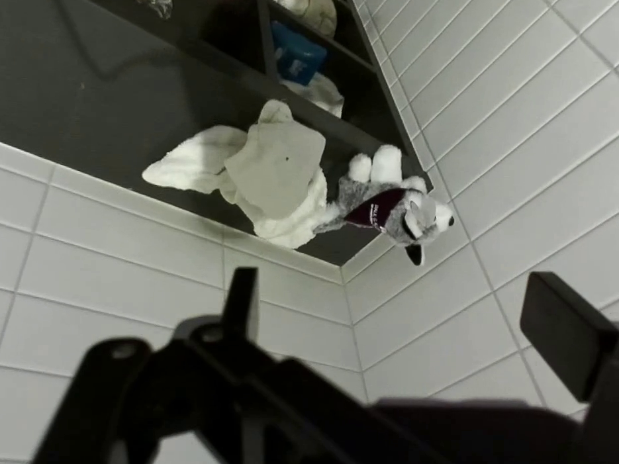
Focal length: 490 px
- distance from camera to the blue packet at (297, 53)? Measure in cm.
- 79.2cm.
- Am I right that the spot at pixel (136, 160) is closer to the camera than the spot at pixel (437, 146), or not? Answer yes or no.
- Yes.
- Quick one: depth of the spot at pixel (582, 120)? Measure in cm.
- 54.0cm.
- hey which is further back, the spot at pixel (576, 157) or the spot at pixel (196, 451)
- The spot at pixel (576, 157).
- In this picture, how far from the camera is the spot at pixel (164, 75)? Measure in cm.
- 50.1cm.
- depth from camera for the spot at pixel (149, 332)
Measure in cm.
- 51.3cm.
